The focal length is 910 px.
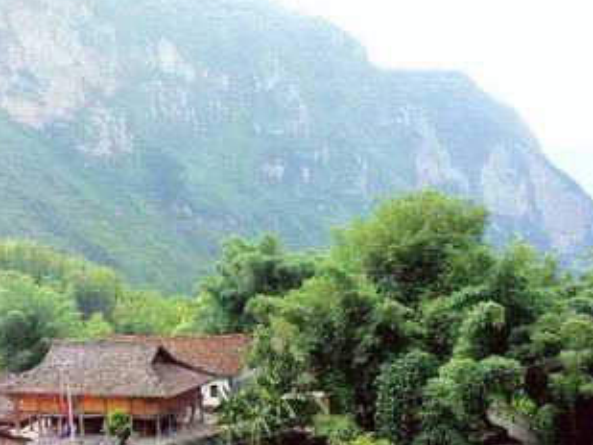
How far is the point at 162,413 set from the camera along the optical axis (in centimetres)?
3926

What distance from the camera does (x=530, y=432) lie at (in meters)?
40.9

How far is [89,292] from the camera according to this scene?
258 ft

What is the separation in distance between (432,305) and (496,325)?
3.31 meters

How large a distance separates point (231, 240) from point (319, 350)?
17769 millimetres

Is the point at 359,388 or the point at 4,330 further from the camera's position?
the point at 4,330

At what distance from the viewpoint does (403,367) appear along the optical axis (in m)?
36.3

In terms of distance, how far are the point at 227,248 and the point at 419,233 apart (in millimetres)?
16937

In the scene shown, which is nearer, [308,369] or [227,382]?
[308,369]

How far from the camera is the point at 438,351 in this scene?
3875 centimetres

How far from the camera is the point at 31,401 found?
135 ft

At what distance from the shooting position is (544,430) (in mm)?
38511

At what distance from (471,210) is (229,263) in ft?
52.1

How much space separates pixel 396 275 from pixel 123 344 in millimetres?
12981

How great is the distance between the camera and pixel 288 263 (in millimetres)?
50968

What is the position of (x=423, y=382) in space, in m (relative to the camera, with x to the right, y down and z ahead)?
(5.05, 6.39, 36.05)

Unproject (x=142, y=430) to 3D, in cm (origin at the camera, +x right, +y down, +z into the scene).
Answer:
(-688, 932, 4025)

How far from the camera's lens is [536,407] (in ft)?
126

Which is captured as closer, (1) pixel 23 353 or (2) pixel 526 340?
(2) pixel 526 340

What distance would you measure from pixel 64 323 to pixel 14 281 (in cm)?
686

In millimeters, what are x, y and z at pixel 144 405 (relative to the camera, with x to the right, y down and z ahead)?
(-6610, 7989, 39279)
